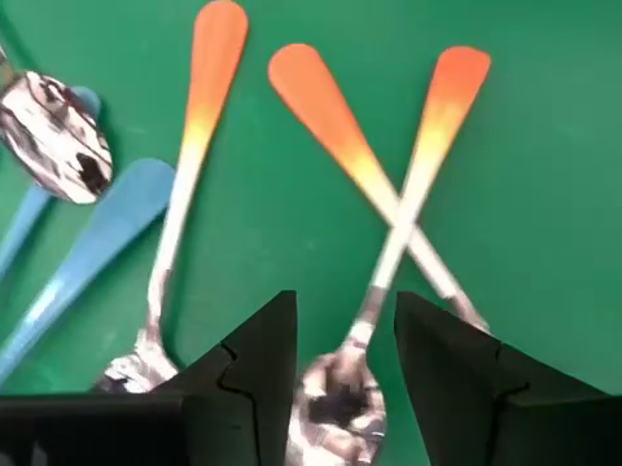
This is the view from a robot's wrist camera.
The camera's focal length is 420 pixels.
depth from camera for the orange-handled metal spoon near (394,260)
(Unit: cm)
13.9

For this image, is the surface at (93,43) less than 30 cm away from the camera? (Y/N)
Y

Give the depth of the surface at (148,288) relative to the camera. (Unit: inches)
5.7

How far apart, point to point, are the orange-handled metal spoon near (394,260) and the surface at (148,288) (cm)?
8.5

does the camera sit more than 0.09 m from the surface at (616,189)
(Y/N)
Y

